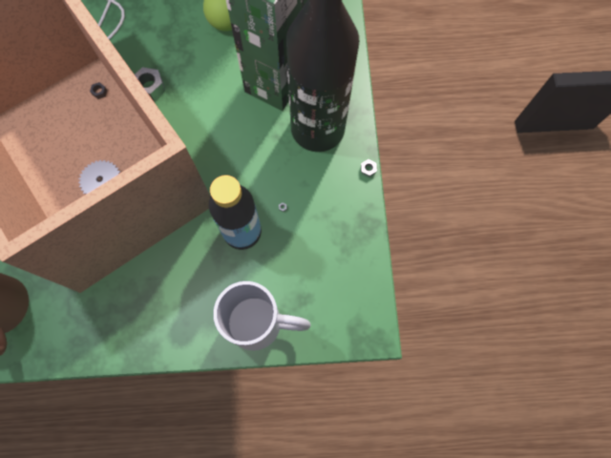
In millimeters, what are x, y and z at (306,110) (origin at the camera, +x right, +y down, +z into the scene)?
(2, -139, 584)

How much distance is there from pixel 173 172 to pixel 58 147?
0.258 metres

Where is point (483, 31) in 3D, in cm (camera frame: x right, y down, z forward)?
(66.9, -74.4, 187.4)

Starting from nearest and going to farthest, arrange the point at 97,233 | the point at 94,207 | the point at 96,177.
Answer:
the point at 94,207
the point at 97,233
the point at 96,177

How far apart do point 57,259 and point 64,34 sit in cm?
32.1

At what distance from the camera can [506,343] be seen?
153.6cm

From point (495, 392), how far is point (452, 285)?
1.112 feet

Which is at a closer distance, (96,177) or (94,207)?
(94,207)

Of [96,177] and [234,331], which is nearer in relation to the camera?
[234,331]

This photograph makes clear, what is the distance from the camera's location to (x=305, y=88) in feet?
1.781

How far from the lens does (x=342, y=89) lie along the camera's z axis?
0.549m

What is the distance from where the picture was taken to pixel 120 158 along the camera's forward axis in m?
0.675

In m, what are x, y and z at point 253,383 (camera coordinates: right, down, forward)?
(-0.156, 0.463, 1.500)

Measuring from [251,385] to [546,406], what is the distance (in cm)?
88.0

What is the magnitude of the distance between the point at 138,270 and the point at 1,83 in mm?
309

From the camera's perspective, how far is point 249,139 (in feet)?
2.256

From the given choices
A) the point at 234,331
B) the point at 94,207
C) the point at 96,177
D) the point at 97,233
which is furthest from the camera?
the point at 96,177

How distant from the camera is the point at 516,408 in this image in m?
1.481

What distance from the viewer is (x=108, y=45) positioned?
0.532 metres

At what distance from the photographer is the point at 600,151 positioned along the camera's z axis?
1.730m

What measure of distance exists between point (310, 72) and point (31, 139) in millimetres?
420

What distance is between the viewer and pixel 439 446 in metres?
1.450
